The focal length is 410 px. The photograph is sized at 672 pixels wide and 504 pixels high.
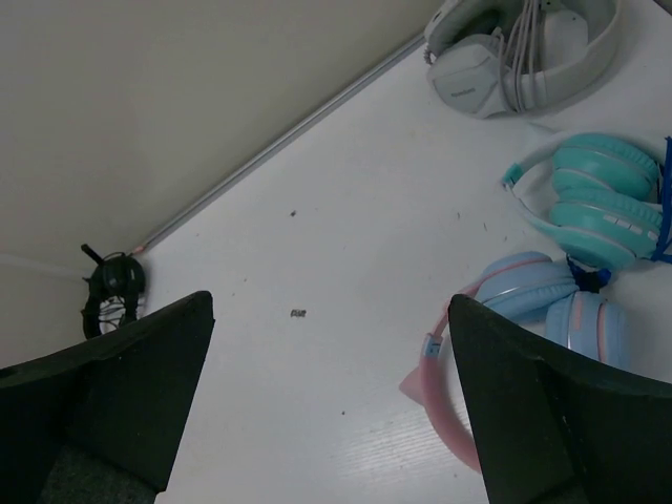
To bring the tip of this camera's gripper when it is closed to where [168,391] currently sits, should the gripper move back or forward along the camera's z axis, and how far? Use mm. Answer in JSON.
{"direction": "back", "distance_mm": 36}

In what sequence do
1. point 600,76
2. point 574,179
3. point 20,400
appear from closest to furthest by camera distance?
point 20,400, point 574,179, point 600,76

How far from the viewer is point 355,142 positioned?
25.29 inches

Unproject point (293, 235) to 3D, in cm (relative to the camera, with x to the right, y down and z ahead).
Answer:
(-8.2, -2.1, 65.3)

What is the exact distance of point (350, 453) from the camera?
0.48m

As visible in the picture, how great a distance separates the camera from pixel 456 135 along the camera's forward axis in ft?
1.77

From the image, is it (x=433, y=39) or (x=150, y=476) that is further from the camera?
(x=433, y=39)

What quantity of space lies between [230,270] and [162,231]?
287mm

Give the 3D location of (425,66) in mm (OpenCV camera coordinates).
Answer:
(120, -272, 613)

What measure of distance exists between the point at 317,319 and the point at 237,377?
0.17 metres

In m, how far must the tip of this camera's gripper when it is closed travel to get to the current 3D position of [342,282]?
0.42

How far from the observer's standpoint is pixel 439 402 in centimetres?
43.2

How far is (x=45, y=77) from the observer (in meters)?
0.58

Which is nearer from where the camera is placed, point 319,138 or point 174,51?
point 174,51

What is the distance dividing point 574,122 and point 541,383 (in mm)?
463

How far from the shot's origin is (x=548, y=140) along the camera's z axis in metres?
0.41

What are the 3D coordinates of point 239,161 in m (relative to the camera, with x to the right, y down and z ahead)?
(-0.208, -0.174, 0.814)

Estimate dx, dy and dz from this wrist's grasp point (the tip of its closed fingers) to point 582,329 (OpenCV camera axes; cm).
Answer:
(19.4, 4.5, 17.5)

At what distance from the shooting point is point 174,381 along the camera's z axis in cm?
11.7

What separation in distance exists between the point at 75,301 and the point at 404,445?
2.945ft

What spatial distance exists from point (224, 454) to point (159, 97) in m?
0.56

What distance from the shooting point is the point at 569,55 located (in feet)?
1.55

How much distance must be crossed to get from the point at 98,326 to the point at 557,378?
976 millimetres

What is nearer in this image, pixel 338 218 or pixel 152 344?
pixel 152 344

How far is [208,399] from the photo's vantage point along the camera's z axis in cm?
64.4

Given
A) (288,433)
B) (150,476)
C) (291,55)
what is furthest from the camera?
(291,55)

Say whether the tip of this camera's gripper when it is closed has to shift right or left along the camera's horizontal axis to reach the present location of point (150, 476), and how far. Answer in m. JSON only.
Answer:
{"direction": "left", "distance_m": 0.044}
